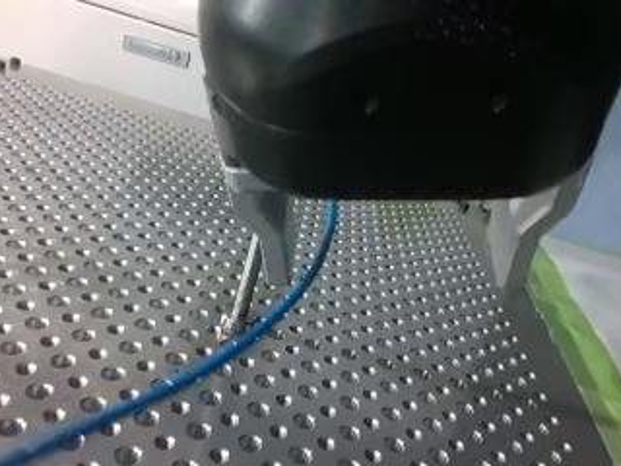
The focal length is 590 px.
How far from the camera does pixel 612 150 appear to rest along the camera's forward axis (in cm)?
93.4

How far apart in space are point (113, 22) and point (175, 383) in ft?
3.21

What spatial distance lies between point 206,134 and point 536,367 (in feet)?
1.31

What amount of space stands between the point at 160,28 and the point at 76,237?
83.5cm

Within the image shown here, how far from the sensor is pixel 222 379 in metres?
0.26

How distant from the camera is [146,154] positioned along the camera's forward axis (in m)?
0.50

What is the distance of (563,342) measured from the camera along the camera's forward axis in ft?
1.28

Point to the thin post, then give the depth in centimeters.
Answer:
(243,292), 28.9 centimeters

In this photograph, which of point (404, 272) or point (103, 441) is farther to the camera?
point (404, 272)

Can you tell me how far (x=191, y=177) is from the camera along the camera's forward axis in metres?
0.48

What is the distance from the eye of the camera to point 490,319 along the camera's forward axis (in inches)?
15.40

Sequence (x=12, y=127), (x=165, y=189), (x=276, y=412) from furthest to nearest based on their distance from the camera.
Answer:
(x=12, y=127)
(x=165, y=189)
(x=276, y=412)

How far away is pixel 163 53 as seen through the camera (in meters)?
1.09

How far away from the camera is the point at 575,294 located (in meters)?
0.49

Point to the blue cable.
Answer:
[294, 296]

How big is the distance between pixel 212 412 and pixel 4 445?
0.237 ft

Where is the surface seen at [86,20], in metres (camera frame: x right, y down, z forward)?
(-0.391, -0.371, 1.076)

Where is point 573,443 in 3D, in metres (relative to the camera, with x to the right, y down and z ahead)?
(0.131, 0.105, 0.285)

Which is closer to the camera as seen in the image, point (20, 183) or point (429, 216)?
point (20, 183)
